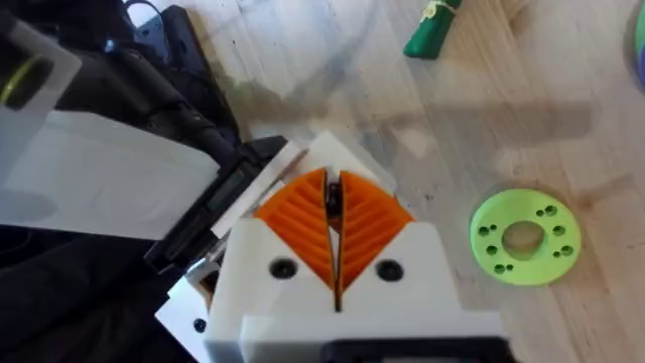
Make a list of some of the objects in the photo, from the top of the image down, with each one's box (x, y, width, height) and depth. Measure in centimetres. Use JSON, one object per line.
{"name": "dark green bundle", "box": [403, 0, 59, 59], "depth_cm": 31.7}
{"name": "lime green ring", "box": [0, 55, 39, 49], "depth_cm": 12.3}
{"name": "lime green ring", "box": [470, 190, 112, 95], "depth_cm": 32.3}

